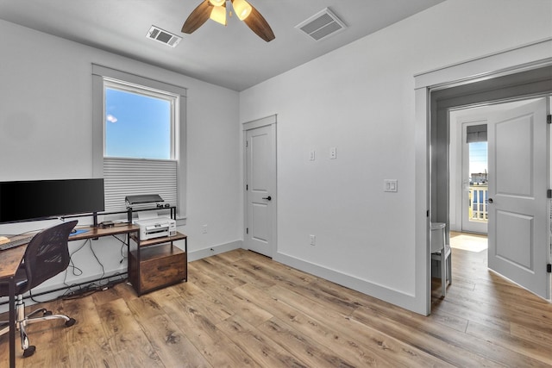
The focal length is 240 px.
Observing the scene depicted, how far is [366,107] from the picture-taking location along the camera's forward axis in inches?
100

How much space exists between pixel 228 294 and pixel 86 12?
302cm

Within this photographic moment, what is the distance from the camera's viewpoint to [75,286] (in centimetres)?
262

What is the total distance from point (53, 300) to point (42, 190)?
3.82ft

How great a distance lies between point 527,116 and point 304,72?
102 inches

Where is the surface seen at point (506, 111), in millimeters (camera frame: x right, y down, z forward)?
(2897, -910, 2992)

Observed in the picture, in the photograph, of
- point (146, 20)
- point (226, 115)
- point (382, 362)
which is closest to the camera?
point (382, 362)

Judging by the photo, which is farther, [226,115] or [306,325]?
[226,115]

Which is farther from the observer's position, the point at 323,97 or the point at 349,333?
the point at 323,97

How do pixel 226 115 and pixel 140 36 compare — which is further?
pixel 226 115

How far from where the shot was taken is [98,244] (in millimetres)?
2787

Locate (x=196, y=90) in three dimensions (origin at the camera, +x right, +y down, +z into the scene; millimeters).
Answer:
(-1216, -1433, 3631)

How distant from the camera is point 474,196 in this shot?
205 inches

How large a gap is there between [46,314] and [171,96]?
9.29 ft

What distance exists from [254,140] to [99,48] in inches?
88.7

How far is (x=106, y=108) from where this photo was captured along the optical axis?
2912 mm

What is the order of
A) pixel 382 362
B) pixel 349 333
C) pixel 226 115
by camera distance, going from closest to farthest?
pixel 382 362 < pixel 349 333 < pixel 226 115

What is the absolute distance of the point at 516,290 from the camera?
2572mm

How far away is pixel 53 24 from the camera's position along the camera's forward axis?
230cm

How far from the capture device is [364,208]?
259 centimetres

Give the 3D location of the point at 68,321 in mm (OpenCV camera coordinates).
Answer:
(-1755, 1167, 2016)

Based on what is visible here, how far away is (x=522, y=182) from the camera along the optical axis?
2.71 meters

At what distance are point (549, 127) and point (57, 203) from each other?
5.03 meters
